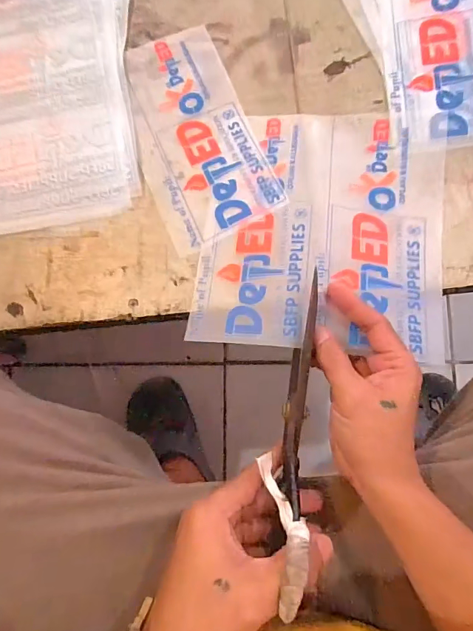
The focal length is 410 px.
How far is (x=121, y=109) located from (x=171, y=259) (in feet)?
0.55

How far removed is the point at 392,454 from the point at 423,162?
261 millimetres

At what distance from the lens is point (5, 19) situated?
1.434ft

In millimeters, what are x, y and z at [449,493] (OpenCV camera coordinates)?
(166, 138, 320)

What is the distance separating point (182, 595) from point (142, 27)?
51.4cm

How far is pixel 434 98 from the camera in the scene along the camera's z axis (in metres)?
0.38

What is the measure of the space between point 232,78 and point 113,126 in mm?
130

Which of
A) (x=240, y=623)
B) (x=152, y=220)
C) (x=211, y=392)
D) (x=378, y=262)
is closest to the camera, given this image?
(x=240, y=623)

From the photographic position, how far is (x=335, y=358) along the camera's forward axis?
30.7 centimetres

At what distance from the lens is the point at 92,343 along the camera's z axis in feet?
2.57

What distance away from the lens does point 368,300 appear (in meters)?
0.34

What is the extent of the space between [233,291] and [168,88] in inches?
9.06

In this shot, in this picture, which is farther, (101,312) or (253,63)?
(253,63)

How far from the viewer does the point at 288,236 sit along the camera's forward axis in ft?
1.18

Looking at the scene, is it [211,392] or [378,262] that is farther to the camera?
[211,392]

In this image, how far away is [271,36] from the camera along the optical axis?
0.43 m

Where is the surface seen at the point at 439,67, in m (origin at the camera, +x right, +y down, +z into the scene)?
(0.190, -0.232, 0.385)

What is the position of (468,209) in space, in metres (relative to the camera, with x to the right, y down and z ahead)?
(0.206, -0.094, 0.366)

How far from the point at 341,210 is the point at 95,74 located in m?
0.29

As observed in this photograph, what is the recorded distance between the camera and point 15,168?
40.4cm

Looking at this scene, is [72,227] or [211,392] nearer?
[72,227]

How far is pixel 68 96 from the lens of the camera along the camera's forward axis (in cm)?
41.5

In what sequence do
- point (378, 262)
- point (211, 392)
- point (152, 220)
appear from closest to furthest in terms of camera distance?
point (378, 262)
point (152, 220)
point (211, 392)
